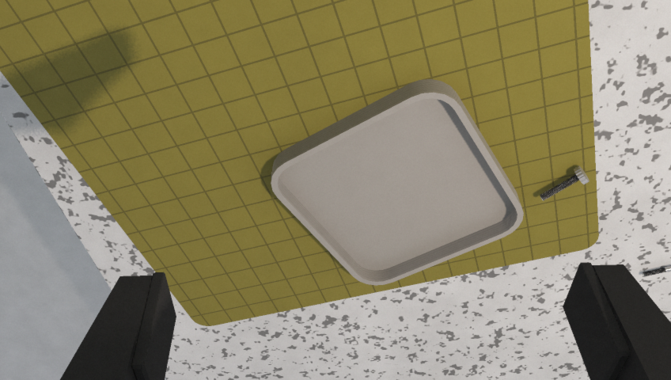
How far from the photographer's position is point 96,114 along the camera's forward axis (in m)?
0.376

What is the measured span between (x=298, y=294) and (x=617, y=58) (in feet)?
0.916

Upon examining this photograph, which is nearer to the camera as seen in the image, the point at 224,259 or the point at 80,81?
the point at 80,81

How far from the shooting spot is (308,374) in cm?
57.1

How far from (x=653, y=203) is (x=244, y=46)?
11.63 inches

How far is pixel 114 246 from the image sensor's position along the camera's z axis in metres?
0.455

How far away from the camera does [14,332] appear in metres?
1.766

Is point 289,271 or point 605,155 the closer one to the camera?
point 605,155

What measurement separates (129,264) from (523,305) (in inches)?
12.20

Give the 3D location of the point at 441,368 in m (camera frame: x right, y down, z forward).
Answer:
(0.096, 0.161, 0.566)

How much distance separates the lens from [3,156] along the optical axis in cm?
134.6

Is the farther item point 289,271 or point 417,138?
point 289,271

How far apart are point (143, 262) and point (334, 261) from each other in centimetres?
14.2

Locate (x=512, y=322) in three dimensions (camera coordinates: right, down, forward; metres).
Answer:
(0.147, 0.110, 0.522)

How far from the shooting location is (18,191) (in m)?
1.413

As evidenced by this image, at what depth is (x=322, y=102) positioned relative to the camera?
0.372 meters

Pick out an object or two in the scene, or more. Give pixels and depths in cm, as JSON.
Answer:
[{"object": "tray", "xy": [399, 184], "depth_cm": 41.2}, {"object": "bolt", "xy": [566, 184], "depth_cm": 40.7}]

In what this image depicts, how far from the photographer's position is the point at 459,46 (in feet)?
1.142
